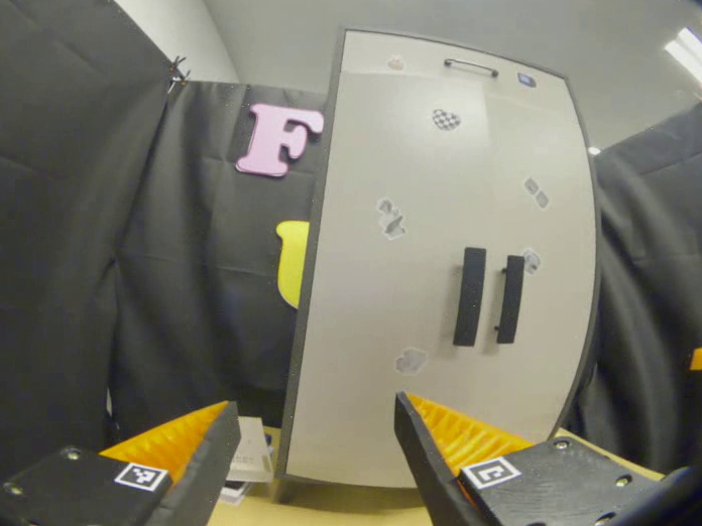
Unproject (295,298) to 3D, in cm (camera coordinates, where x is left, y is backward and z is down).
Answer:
(18.1, -104.0, 13.5)

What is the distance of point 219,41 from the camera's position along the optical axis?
1769 millimetres

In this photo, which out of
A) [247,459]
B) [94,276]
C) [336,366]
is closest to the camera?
[336,366]

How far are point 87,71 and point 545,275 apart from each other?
1.327 meters

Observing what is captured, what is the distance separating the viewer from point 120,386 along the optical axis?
0.813 m

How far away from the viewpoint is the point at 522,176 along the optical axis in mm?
514

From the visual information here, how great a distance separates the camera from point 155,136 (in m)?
0.951

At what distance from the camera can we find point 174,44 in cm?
121.4

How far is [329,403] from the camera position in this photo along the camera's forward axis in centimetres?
48.6

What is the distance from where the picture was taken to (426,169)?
502 mm

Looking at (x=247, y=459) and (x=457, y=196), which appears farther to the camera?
(x=247, y=459)

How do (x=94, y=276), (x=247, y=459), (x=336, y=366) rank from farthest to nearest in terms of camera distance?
1. (x=94, y=276)
2. (x=247, y=459)
3. (x=336, y=366)

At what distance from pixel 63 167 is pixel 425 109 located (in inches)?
36.26

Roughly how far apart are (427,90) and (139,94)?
1.024m

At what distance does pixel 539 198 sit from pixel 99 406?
4.325 feet

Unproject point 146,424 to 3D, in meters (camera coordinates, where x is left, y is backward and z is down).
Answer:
(0.677, -0.826, 0.668)

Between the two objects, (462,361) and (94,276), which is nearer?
(462,361)

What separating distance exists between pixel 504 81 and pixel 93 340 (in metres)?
1.325

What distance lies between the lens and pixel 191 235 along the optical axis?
964 millimetres

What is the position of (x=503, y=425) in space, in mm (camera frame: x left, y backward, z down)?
(-302, -491, 351)

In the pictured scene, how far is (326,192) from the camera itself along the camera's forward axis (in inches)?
20.05

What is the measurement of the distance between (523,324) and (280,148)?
3.338 ft
